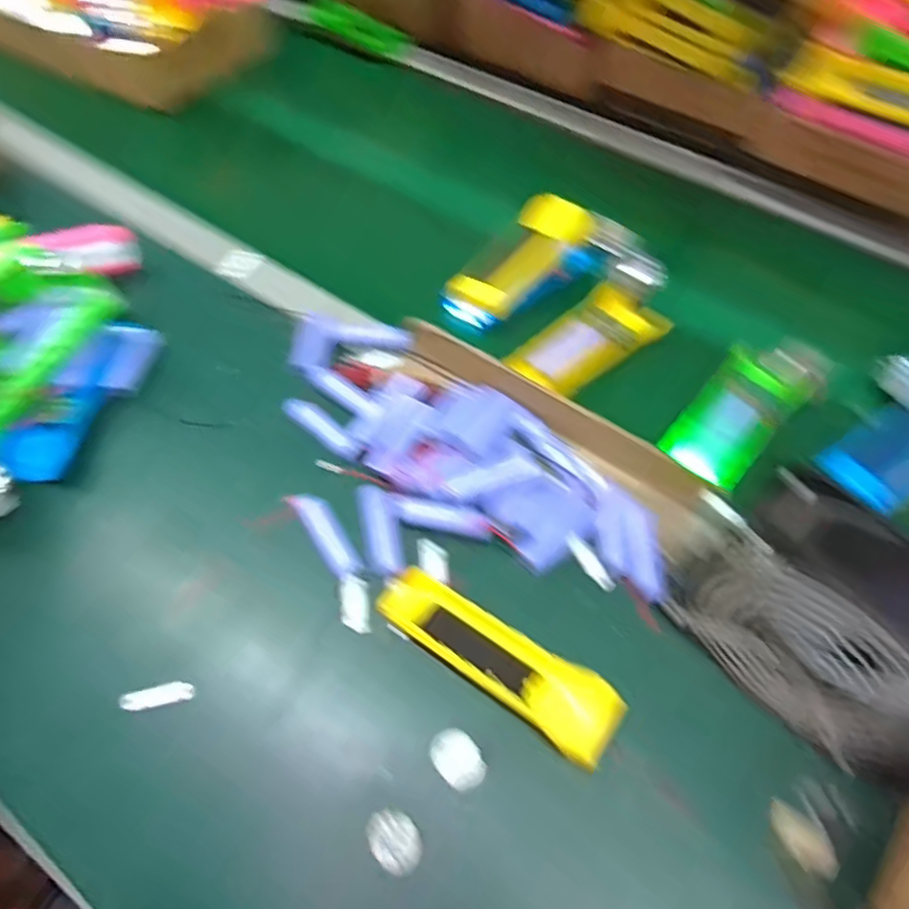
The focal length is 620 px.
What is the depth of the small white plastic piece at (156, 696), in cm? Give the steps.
Edge pixels: (118, 706), (194, 687)
Physical size ~ 5.0 cm
Size in the image = sqrt((194 - 118)**2 + (706 - 687)**2) = 78 px
Distance = focal length * physical size / size in the image = 620 * 5.0 / 78 = 39.7 cm
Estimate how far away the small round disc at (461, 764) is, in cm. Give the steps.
Edge pixels: (437, 734), (478, 785)
Physical size ~ 4.1 cm
Size in the image = sqrt((478 - 437)**2 + (785 - 734)**2) = 65 px
Distance = focal length * physical size / size in the image = 620 * 4.1 / 65 = 39.1 cm
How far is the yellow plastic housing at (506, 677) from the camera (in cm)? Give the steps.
Edge pixels: (398, 578), (612, 739)
Physical size ~ 17.5 cm
Size in the image = sqrt((612 - 398)**2 + (739 - 578)**2) = 268 px
Distance = focal length * physical size / size in the image = 620 * 17.5 / 268 = 40.5 cm
